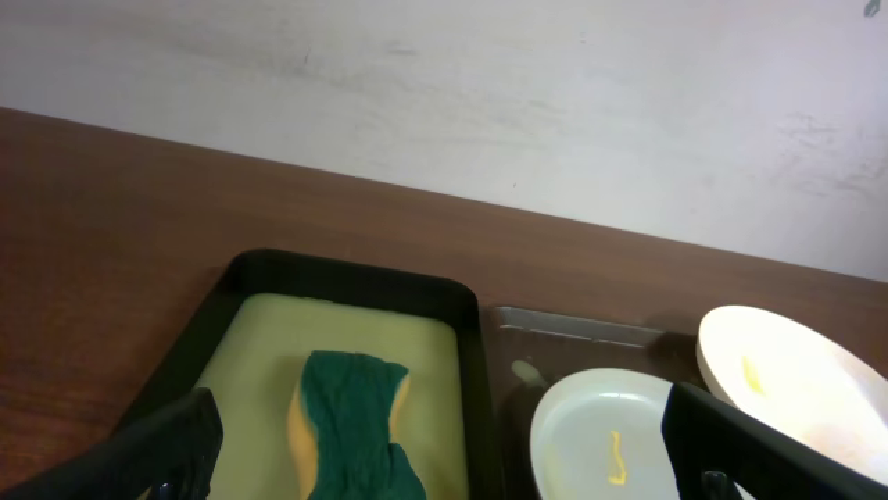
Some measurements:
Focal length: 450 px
The small tray at (547, 345): still ahead of the fingertips after they advance 100 millimeters in the direction they face?
yes

Robot self-check: advance 100 millimeters in gripper direction; still short of the sponge at (353, 465)?
no

Need to align with the sponge at (353, 465): what's my horizontal and vertical correction (mm)?
left: 46 millimeters; down: 126 millimeters

